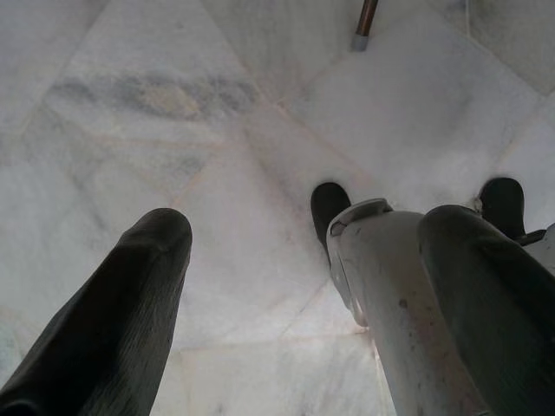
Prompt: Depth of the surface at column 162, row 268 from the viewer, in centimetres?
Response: It's about 7.5 cm away.

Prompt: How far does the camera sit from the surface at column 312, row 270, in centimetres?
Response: Roughly 60.3 cm.

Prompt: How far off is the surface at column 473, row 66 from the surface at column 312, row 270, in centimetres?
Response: My estimate is 42.4 cm.

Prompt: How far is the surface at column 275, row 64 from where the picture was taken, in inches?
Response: The camera is 22.8 in from the surface at column 275, row 64.

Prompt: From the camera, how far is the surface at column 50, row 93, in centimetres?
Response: 60.7 cm from the camera.

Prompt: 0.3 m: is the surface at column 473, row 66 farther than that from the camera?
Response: yes

